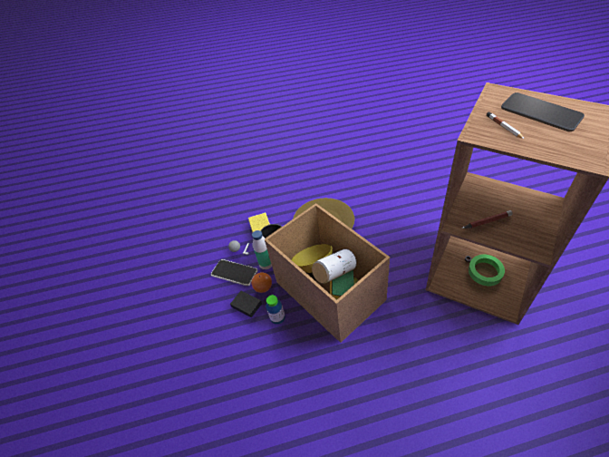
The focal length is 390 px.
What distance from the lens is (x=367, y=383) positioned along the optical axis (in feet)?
3.443

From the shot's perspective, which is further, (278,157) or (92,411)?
(278,157)

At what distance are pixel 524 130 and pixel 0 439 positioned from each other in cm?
147.7

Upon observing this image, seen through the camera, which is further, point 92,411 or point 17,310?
point 17,310

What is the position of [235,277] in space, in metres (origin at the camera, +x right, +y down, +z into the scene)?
(-0.227, 0.164, 1.325)

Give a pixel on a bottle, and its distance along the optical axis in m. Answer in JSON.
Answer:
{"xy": [261, 250], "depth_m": 1.269}

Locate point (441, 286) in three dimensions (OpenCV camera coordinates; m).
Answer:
(0.432, 0.182, 1.207)

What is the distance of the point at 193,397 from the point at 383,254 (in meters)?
0.641

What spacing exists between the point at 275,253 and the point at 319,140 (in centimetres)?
82.4

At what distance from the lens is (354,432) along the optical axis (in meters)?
0.975

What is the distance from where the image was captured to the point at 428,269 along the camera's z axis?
4.143 ft

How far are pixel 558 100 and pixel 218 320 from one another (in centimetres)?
108.7

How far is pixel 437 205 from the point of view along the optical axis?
1.447 m

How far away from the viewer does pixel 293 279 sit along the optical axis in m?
1.144

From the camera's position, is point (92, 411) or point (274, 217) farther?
point (274, 217)

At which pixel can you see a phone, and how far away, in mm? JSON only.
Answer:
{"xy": [543, 111], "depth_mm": 810}

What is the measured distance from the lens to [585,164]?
0.702 meters

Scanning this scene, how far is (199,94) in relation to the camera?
85.54 inches

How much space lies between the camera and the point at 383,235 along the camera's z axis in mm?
1381
